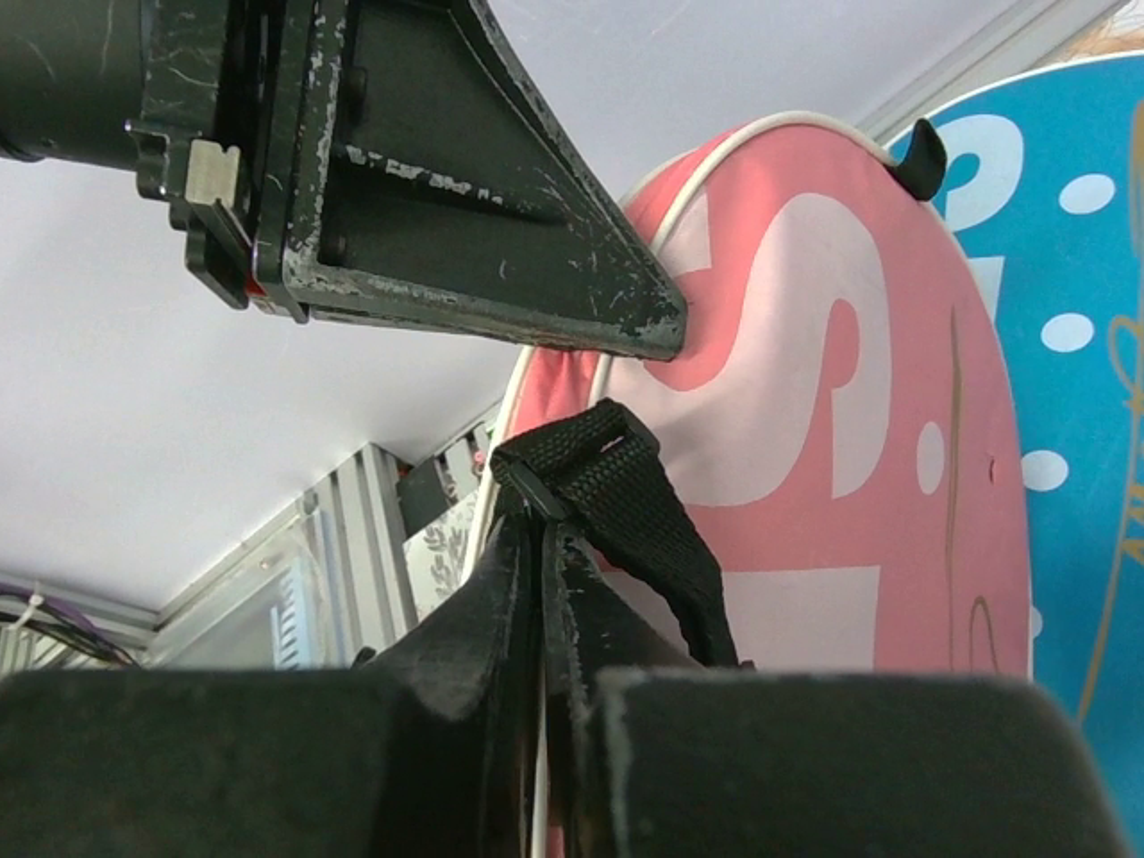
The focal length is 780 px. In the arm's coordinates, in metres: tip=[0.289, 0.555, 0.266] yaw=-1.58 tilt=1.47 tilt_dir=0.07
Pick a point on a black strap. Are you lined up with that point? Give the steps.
Black strap: pixel (581, 465)
Spot straight below the gripper: (539, 532)
Gap right in the picture ≈ 0.017 m
Gap up in the picture ≈ 0.004 m
Picture right, in the arm's axes = (cos(yaw), sin(yaw)) = (cos(-1.58), sin(-1.58)) = (-0.009, -1.000)
Picture up, in the arm's axes = (-sin(yaw), cos(yaw)) = (1.000, -0.009)
Move = gap right * picture right + gap up * picture up = 0.017 * (-0.009, -1.000) + 0.004 * (1.000, -0.009) = (0.004, -0.017) m
Target = tip + move = (0.289, 0.555) + (0.004, -0.017) = (0.293, 0.538) m
Distance to move = sqrt(0.004^2 + (-0.017)^2) = 0.017 m
Lined up (within 0.02 m)? 0.017 < 0.02, so yes
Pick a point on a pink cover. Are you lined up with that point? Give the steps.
Pink cover: pixel (828, 412)
Spot straight below the gripper: (539, 532)
Gap right in the picture ≈ 0.047 m
Gap up in the picture ≈ 0.039 m
Picture right, in the arm's axes = (cos(yaw), sin(yaw)) = (cos(-1.58), sin(-1.58)) = (-0.009, -1.000)
Picture up, in the arm's axes = (-sin(yaw), cos(yaw)) = (1.000, -0.009)
Move = gap right * picture right + gap up * picture up = 0.047 * (-0.009, -1.000) + 0.039 * (1.000, -0.009) = (0.039, -0.047) m
Target = tip + move = (0.289, 0.555) + (0.039, -0.047) = (0.328, 0.508) m
Distance to move = sqrt(0.039^2 + (-0.047)^2) = 0.061 m
Lined up (within 0.02 m)? 0.061 >= 0.02, so no
